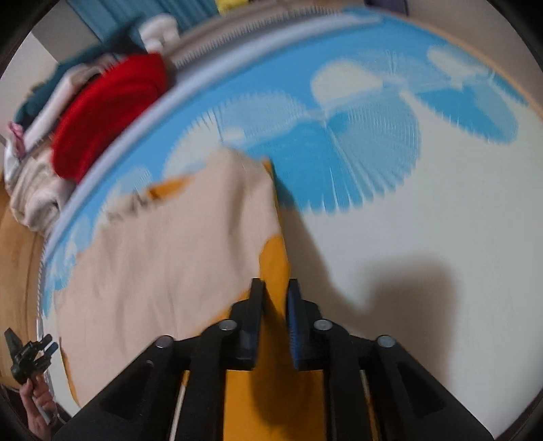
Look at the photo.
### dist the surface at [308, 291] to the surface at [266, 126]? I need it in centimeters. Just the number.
24.8

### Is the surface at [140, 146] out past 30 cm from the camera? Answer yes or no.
yes

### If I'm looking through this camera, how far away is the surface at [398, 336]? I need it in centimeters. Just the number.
14.4

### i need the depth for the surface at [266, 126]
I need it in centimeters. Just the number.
29.7

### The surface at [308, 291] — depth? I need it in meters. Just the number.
0.189

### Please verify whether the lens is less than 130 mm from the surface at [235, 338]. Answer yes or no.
yes

